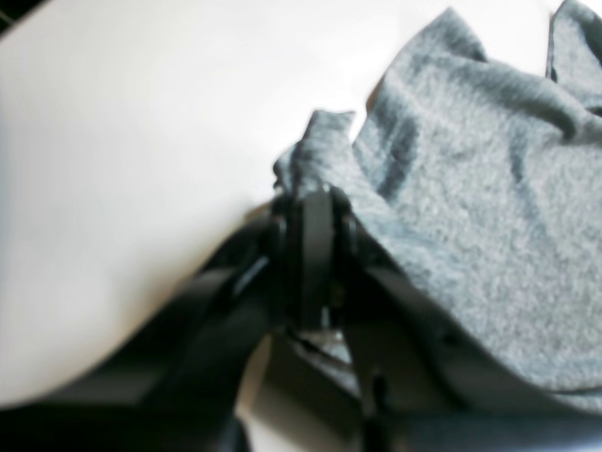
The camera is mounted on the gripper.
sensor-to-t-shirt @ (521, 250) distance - 22.1 cm
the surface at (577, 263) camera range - 22.7 cm
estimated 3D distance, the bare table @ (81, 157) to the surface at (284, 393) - 15.9 cm
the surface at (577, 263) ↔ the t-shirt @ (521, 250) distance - 4.5 cm
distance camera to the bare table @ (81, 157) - 18.0 cm
